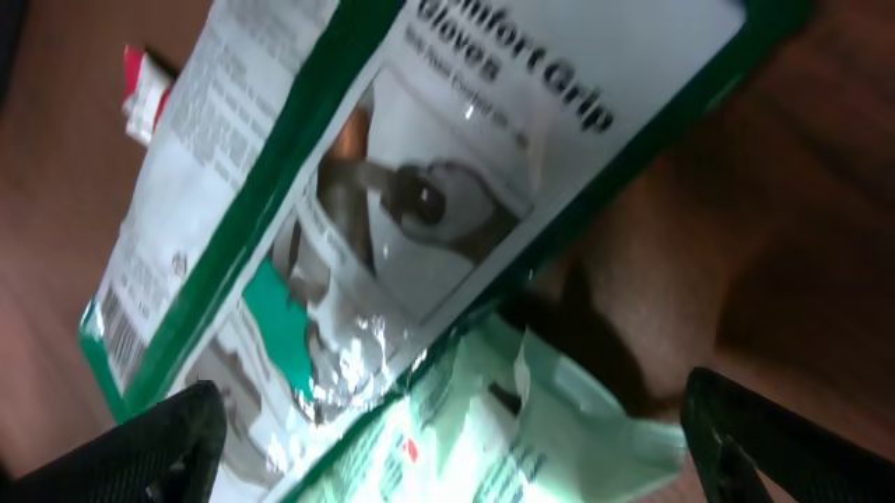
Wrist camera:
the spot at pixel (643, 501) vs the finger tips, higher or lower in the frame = Lower.
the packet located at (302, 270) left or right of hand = Left.
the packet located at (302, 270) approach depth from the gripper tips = 4.0 cm.
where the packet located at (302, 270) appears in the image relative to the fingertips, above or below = Above.
